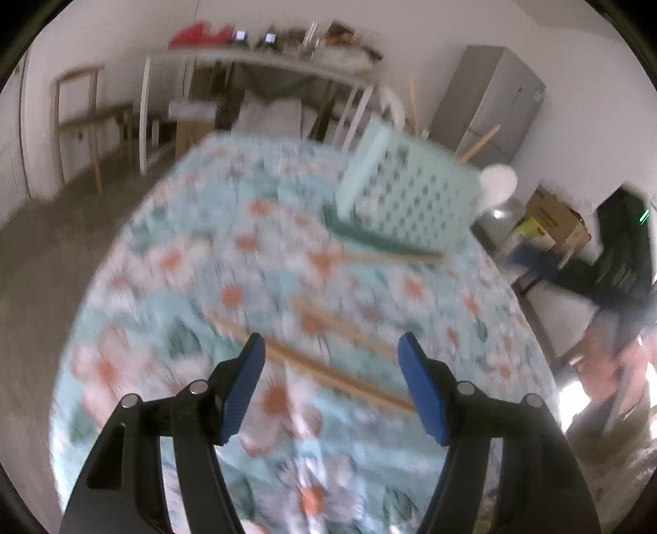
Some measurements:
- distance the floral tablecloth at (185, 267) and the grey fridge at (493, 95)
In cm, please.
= 225.8
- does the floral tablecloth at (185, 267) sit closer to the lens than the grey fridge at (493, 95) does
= yes
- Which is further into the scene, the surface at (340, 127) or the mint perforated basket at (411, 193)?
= surface at (340, 127)
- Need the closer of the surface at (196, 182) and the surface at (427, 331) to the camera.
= surface at (427, 331)
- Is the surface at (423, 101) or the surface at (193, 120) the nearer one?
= surface at (193, 120)
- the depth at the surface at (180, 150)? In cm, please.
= 111.8
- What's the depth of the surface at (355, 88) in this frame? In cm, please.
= 124.3
